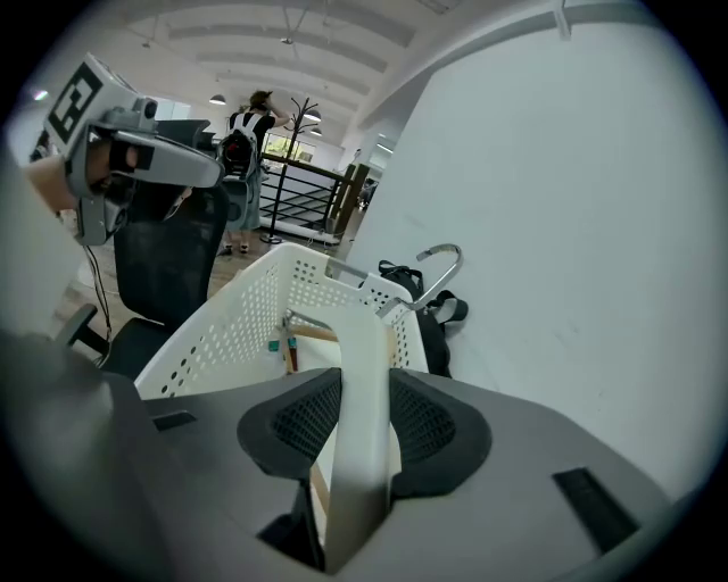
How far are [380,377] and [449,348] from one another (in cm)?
41.9

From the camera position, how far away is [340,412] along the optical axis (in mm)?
99

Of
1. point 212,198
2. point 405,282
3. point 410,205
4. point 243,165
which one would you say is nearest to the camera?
point 212,198

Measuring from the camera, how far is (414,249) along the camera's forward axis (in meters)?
0.70

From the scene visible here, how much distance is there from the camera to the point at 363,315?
131 millimetres

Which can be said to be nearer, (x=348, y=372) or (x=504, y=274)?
(x=348, y=372)

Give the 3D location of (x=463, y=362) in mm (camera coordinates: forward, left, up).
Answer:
(387, -258, -198)

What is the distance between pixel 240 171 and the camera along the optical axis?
3.642 feet

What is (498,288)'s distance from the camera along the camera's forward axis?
351 mm

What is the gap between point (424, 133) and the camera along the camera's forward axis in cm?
76.4

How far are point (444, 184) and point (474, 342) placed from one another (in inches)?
22.78

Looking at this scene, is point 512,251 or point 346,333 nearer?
point 346,333

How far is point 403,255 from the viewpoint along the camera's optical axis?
767 mm

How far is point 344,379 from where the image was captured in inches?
4.28

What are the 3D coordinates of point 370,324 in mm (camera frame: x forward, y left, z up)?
(127, -5, -29)

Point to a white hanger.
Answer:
[363, 331]

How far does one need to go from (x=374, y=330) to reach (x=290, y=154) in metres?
2.44

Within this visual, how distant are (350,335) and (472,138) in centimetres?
79.2
